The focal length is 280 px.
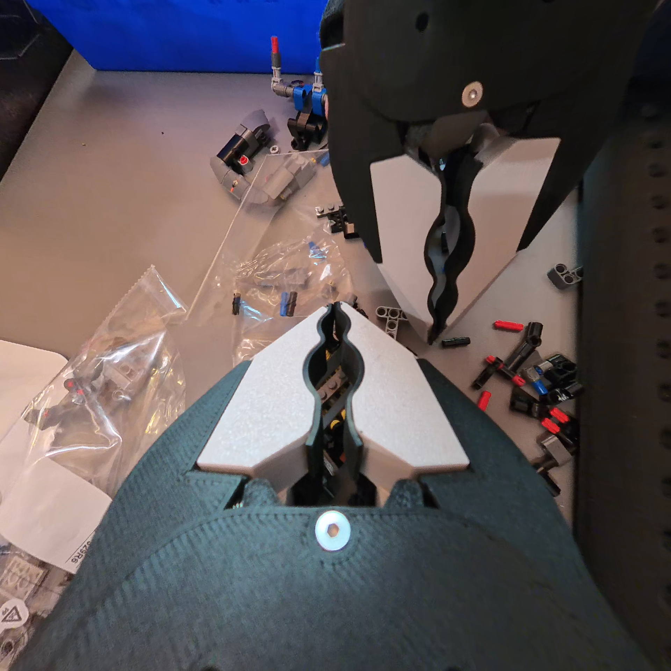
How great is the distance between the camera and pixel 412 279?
0.130m

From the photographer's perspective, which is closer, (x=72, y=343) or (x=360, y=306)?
(x=360, y=306)

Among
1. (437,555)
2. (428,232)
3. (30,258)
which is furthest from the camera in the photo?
(30,258)

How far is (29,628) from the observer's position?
14.9cm

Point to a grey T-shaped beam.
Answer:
[389, 317]

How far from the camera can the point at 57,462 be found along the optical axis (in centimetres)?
15.3

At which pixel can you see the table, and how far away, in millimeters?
(109, 202), 250 millimeters

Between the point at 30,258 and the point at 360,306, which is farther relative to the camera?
the point at 30,258

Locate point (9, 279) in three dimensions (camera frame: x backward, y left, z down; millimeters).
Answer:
(-243, 281, -49)

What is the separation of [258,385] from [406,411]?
4.4cm

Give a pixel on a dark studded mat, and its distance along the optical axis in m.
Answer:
(624, 363), 0.145 m

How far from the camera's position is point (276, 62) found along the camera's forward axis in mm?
218

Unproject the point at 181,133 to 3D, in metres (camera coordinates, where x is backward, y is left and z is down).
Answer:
(-0.260, 0.142, -0.186)

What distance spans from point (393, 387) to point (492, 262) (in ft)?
0.256

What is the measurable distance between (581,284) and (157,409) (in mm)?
290

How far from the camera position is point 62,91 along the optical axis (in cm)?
29.9

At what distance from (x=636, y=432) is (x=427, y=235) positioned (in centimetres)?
14.0

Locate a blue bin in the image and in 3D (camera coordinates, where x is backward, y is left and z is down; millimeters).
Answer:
[181, 32], at (-243, 132, -261)

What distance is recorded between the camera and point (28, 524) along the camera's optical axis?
0.480 feet

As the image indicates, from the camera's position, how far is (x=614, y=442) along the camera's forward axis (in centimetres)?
13.9

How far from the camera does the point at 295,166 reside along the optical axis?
213 mm

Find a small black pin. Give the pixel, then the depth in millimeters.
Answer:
[455, 340], 174 millimeters
